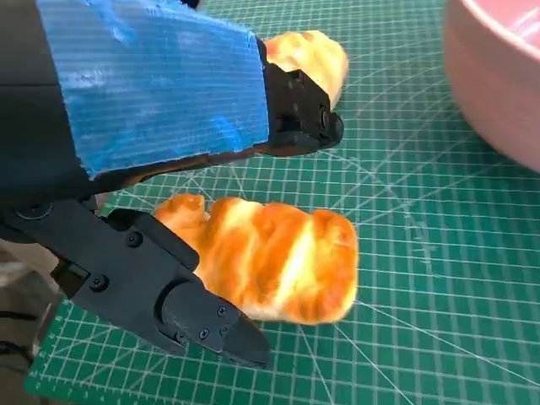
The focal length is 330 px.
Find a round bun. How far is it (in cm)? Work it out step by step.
Location: (308, 59)
Endpoints: (280, 34), (343, 82)
Apparent span = sqrt((343 - 280)^2 + (82 - 34)^2) = 79 px
Physical span ≈ 5.5 cm
Distance from the camera = focal length * physical span / apparent span = 330 * 5.5 / 79 = 23.0 cm
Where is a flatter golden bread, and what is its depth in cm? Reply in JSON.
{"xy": [270, 257], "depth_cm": 14.7}
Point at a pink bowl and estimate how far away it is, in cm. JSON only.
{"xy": [498, 76], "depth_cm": 14.5}
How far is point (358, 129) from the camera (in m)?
0.24
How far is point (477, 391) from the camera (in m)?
0.15
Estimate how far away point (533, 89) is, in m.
0.13
